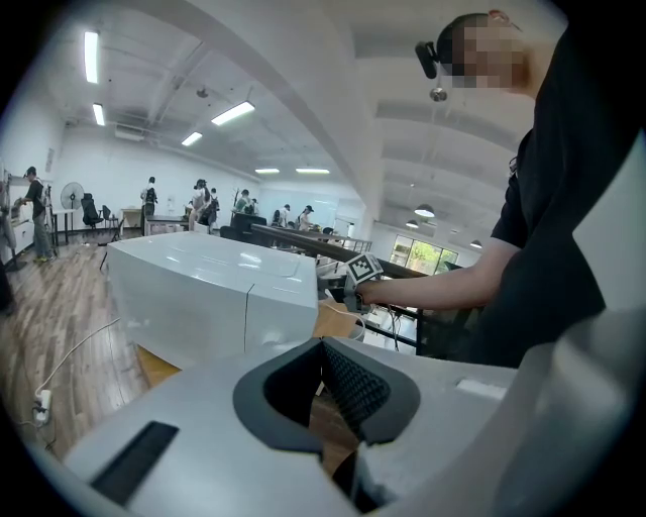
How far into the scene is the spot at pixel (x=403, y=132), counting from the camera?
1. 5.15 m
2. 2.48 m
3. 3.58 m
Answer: 2
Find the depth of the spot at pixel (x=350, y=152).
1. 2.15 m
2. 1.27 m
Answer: 1
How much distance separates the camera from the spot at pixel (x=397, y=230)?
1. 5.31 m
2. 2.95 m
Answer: 1
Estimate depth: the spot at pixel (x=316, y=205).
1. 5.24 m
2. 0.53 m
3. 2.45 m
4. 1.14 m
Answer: 1
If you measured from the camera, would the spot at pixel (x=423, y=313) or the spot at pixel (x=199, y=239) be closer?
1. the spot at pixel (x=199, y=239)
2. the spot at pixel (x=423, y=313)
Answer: 1
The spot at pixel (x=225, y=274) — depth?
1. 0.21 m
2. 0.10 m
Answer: 1
